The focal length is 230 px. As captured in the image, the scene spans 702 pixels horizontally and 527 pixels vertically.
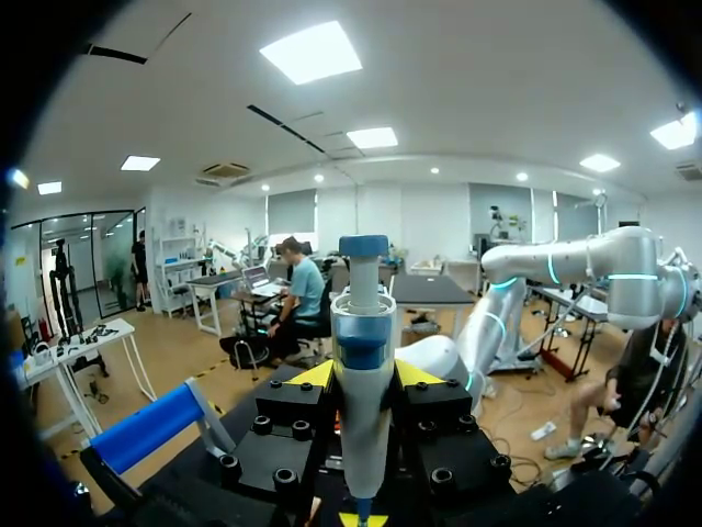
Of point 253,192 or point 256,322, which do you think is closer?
point 256,322

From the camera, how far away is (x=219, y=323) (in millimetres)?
3131

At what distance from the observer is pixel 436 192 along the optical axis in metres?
4.878

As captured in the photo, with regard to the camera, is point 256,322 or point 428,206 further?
point 428,206

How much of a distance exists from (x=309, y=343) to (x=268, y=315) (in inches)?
26.97

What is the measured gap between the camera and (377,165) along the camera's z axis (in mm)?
3839

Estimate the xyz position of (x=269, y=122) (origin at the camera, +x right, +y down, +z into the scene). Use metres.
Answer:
(-1.053, -1.728, 2.082)

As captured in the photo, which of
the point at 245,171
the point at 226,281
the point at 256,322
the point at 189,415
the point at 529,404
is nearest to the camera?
the point at 189,415

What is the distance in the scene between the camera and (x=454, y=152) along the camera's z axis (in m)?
3.114

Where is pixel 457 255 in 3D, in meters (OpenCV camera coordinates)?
(2.176, -0.439, 4.980)

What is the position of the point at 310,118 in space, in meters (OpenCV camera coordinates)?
(-0.570, -1.748, 2.133)

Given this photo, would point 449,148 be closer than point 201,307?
Yes

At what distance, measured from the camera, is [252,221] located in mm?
5737

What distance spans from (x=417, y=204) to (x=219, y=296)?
4.862 metres

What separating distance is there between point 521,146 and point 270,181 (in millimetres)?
4613

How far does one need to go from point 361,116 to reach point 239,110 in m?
1.334

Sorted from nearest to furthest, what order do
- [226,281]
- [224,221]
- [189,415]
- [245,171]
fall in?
1. [189,415]
2. [226,281]
3. [245,171]
4. [224,221]

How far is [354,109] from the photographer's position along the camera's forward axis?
2.012 metres

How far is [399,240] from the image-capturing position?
17.065 ft

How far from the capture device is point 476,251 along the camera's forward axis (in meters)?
4.808

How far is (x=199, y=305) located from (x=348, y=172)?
4.023m

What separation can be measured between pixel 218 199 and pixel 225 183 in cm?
56.7

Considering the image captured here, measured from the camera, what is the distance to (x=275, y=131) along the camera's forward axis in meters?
2.335
